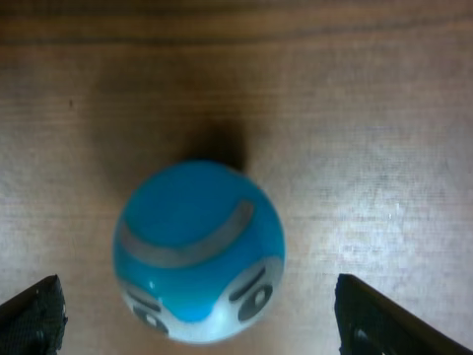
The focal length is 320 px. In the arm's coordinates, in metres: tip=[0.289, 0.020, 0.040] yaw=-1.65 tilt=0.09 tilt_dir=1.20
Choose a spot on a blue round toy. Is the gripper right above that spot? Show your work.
Blue round toy: pixel (199, 238)
Going straight down, the gripper lands at: (190, 293)
Error right in the picture ≈ 0.002 m
Error up in the picture ≈ 0.019 m
Picture right, in the arm's axes = (cos(yaw), sin(yaw)) = (cos(-1.65), sin(-1.65)) = (-0.079, -0.997)
Picture up, in the arm's axes = (-sin(yaw), cos(yaw)) = (0.997, -0.079)
Move = error right × picture right + error up × picture up = 0.002 × (-0.079, -0.997) + 0.019 × (0.997, -0.079) = (0.019, -0.003) m
New position = tip + move = (0.289, 0.020) + (0.019, -0.003) = (0.308, 0.017) m
Distance to move = √(0.019² + (-0.003)²) = 0.019 m
Lined up (within 0.02 m)? 0.019 < 0.02, so yes
